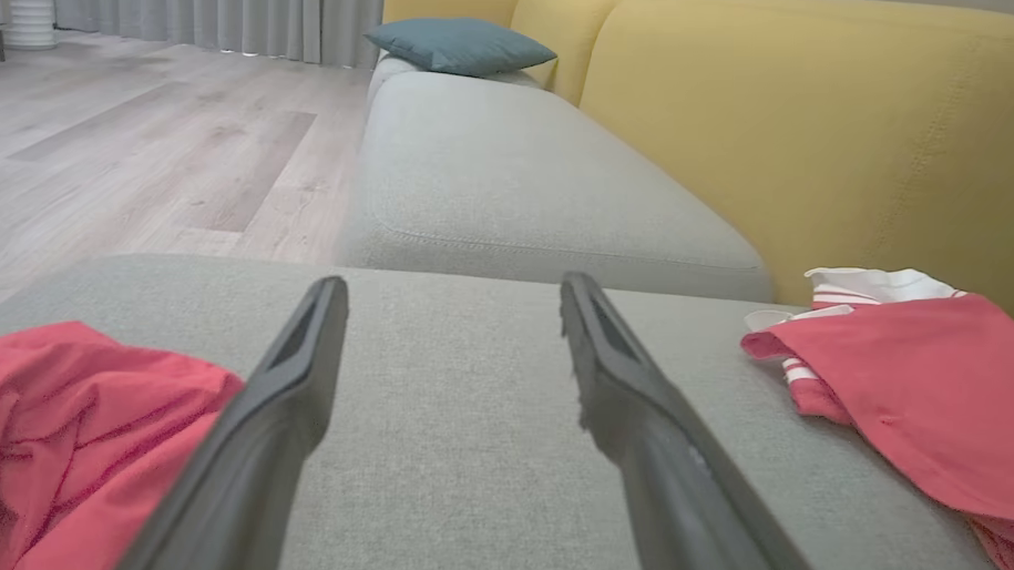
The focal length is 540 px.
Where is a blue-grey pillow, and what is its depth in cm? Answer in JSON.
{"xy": [467, 47], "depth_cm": 164.7}
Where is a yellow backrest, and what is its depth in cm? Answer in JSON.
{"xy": [895, 133], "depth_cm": 60.0}
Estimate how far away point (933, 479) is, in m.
0.278
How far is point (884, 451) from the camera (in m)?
0.298
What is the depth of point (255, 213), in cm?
135.9
